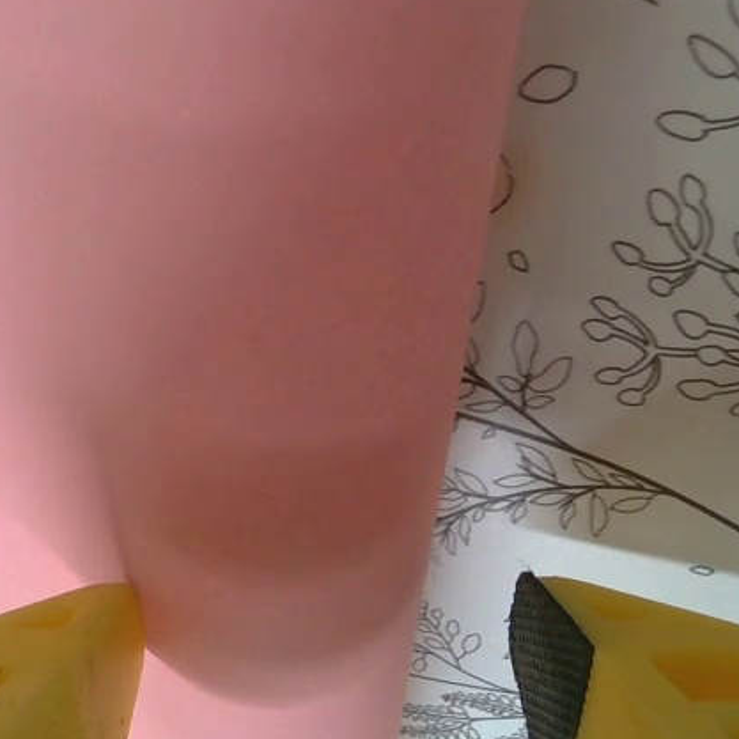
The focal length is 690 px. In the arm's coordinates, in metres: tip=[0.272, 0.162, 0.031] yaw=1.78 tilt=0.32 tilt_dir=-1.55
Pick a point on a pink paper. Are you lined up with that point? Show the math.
Pink paper: at (165, 169)
Going straight down, the gripper lands at: (331, 610)
Gap right in the image ≈ -0.012 m
Gap up in the image ≈ 0.060 m
Image right, in the arm's axes = (cos(yaw), sin(yaw)) = (cos(1.78), sin(1.78)) = (-0.208, 0.978)
Image up, in the arm's axes = (-sin(yaw), cos(yaw)) = (-0.978, -0.208)
Move = gap right * image right + gap up * image up = -0.012 * (-0.208, 0.978) + 0.060 * (-0.978, -0.208) = (-0.056, -0.024) m
Goal = tip + move = (0.272, 0.162) + (-0.056, -0.024) = (0.216, 0.138) m
Length of the move = sqrt((-0.056)^2 + (-0.024)^2) = 0.061 m
Lined up (within 0.02 m)? 0.061 >= 0.02, so no
